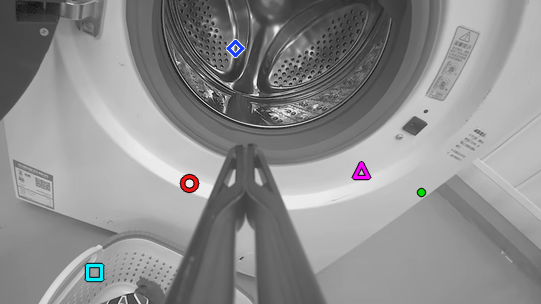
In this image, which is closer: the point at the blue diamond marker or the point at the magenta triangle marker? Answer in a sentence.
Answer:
Weighing the point at the blue diamond marker against the point at the magenta triangle marker for camera distance, the nearer is the point at the magenta triangle marker.
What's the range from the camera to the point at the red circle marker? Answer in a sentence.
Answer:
The point at the red circle marker has a depth from the camera of 409 millimetres.
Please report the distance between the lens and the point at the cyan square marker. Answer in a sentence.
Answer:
Measured from the camera, the point at the cyan square marker is 370 millimetres away.
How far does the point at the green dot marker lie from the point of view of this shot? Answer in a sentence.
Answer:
The point at the green dot marker has a depth from the camera of 398 millimetres.
